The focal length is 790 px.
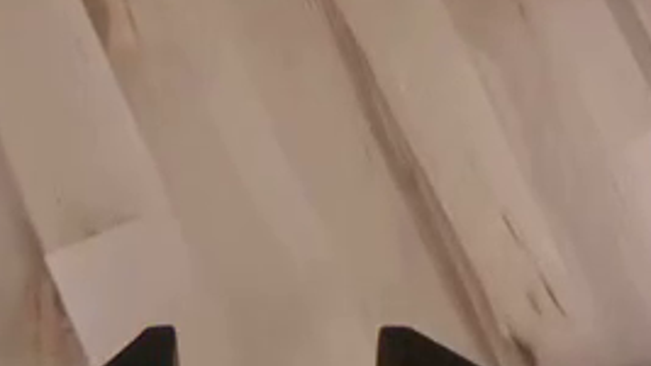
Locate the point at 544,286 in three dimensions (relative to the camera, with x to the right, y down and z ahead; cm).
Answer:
(8.2, 4.0, 31.4)

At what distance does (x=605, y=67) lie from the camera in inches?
13.82

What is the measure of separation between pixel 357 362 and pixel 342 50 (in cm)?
11.4

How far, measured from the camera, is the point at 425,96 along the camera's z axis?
0.312 meters

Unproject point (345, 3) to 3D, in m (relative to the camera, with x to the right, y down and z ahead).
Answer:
(0.006, -0.067, 0.307)

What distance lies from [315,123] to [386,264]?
5.7cm

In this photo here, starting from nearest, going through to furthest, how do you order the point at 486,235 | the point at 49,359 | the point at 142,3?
1. the point at 49,359
2. the point at 142,3
3. the point at 486,235

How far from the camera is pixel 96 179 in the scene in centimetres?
25.3

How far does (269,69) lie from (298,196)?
0.155 feet

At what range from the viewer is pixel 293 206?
27.9cm

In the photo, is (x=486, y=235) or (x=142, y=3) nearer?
(x=142, y=3)

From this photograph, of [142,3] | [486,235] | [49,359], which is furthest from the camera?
[486,235]

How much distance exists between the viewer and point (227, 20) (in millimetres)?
285

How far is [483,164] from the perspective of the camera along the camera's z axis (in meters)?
0.315

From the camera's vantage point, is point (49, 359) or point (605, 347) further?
point (605, 347)

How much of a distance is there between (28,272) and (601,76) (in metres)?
0.244

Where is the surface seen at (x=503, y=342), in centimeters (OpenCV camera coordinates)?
(6.4, 5.9, 30.1)

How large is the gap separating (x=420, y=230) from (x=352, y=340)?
0.049 metres

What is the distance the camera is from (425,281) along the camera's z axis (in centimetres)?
29.3

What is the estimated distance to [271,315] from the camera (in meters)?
0.267

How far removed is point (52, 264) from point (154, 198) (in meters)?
0.040

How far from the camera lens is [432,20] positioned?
1.053 feet
